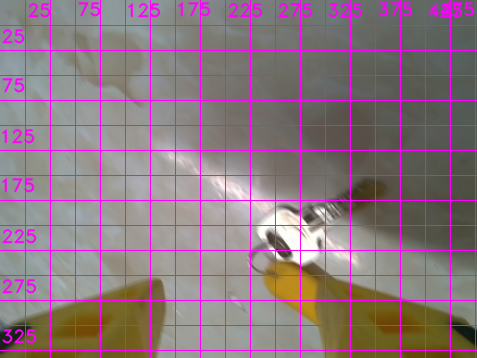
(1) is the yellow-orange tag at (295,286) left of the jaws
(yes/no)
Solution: no
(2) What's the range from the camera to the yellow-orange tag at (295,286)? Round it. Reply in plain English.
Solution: It's roughly 12 cm from the lens.
